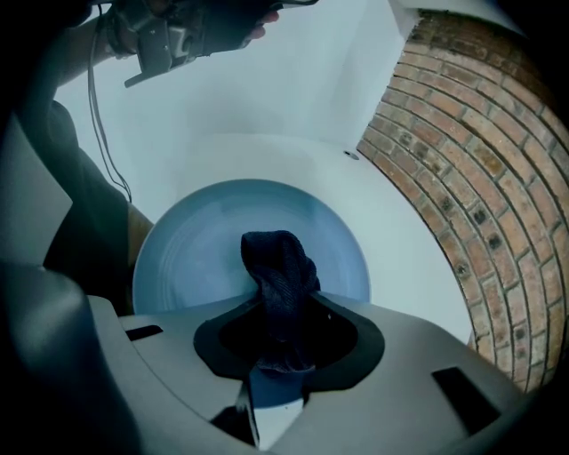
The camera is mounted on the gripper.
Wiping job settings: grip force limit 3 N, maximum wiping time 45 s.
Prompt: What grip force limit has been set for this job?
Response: 3 N

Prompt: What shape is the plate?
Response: Round

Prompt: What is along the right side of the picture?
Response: It is a wall of exposed bricks.

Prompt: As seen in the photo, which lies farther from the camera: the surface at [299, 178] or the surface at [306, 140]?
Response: the surface at [306, 140]

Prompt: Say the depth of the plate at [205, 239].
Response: 144mm

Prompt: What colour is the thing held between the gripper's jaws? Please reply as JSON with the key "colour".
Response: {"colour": "dark blue"}

